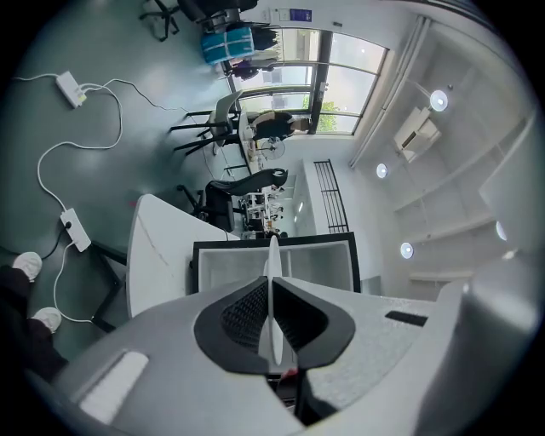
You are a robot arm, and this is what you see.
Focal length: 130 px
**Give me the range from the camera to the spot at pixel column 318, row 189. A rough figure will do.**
4.6m

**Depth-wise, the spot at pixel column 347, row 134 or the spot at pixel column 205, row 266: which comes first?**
The spot at pixel column 205, row 266

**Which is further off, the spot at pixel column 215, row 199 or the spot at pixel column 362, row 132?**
The spot at pixel column 362, row 132

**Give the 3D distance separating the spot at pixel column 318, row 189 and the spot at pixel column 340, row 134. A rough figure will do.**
2.2m

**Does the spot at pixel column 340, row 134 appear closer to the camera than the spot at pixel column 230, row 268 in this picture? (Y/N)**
N

